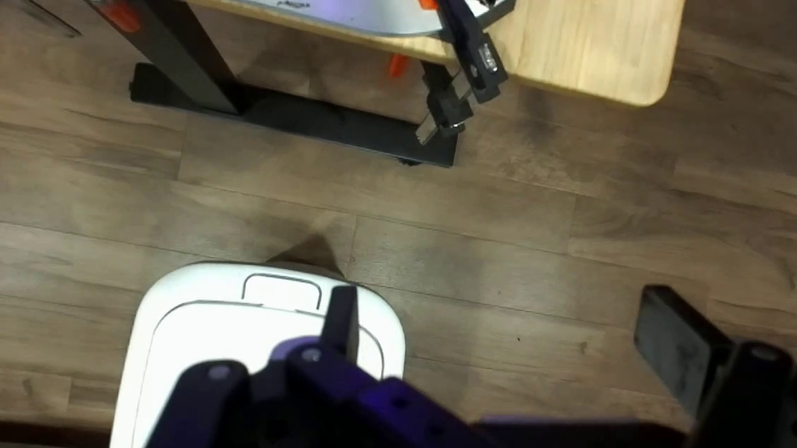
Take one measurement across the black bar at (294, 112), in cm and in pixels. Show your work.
Physical size ≈ 7.6 cm
Endpoints: (290, 133), (298, 97)
Size in the image = √((298 - 290)² + (133 - 97)²) = 37 px
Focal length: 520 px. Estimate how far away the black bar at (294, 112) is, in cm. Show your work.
Depth = focal length · physical size / size in the image = 520 · 7.6 / 37 = 106.8 cm
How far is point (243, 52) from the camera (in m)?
1.13
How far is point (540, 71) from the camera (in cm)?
38.6
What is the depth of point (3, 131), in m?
1.08
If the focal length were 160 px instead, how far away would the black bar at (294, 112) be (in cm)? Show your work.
Depth = focal length · physical size / size in the image = 160 · 7.6 / 37 = 32.9 cm
